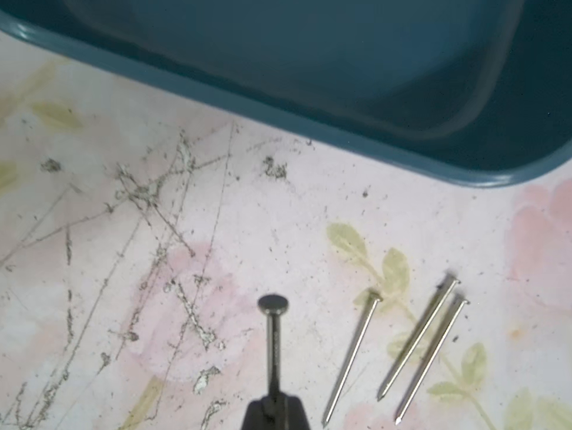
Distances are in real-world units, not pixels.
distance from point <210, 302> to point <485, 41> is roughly 18.3 cm
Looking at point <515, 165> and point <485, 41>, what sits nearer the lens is point <515, 165>.
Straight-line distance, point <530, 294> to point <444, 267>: 4.9 cm.
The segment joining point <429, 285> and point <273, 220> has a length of 8.9 cm.
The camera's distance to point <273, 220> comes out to 20.3 cm.
